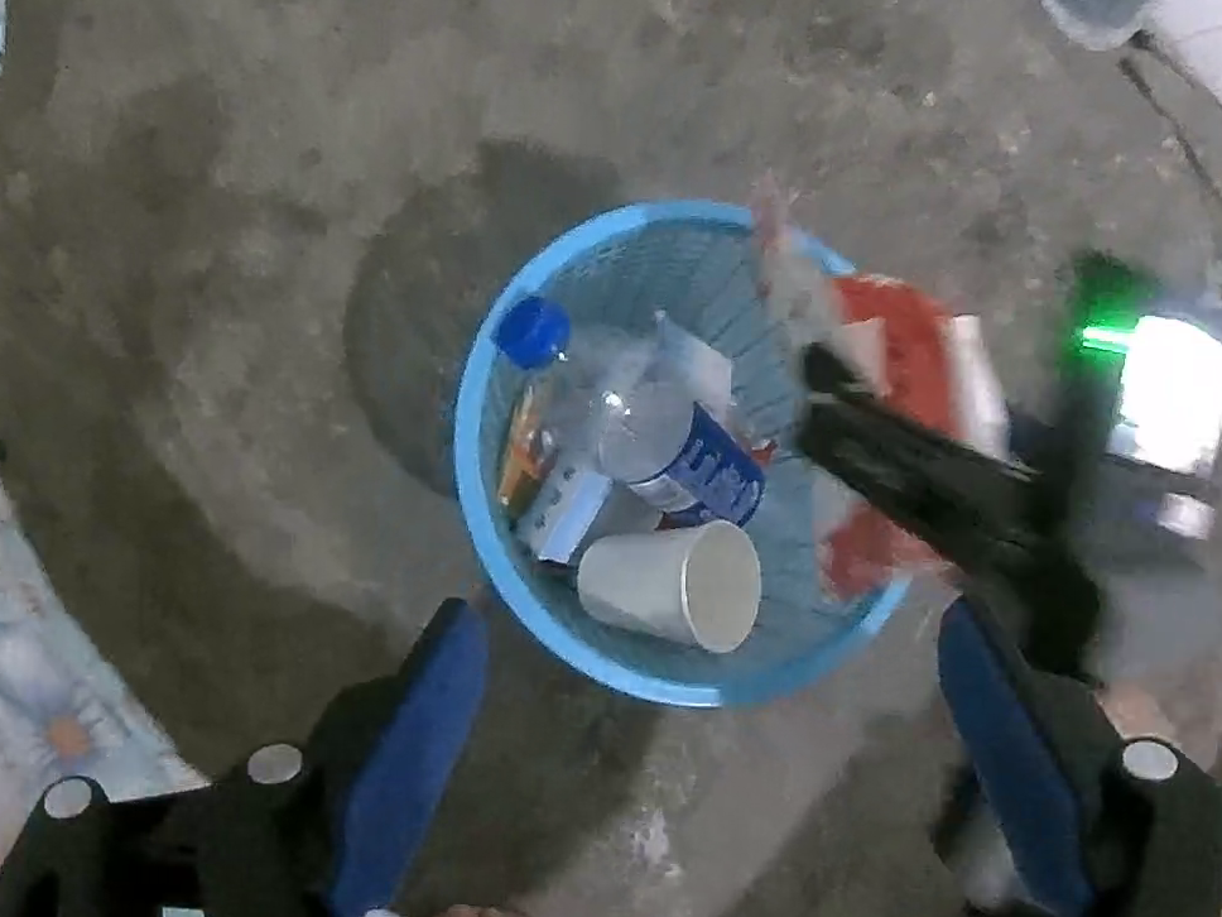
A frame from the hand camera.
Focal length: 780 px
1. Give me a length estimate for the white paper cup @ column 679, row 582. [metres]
0.105
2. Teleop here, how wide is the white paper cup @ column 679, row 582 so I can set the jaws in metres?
0.060
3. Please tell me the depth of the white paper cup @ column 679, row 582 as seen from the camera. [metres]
0.398
